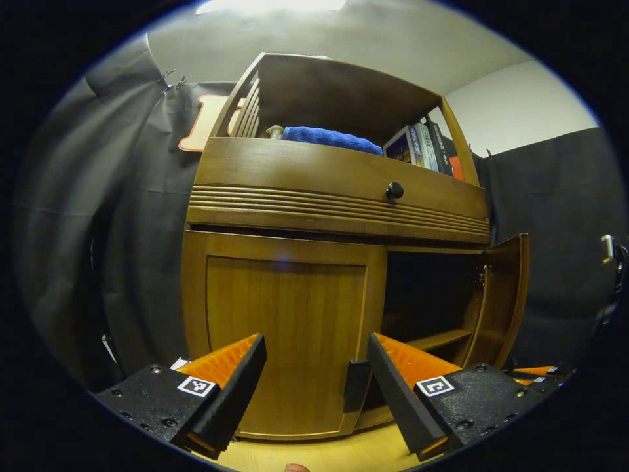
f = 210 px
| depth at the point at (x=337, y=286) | 26.8 cm |
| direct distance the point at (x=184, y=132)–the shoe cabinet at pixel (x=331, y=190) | 66.4 cm |
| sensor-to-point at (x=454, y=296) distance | 39.7 cm |
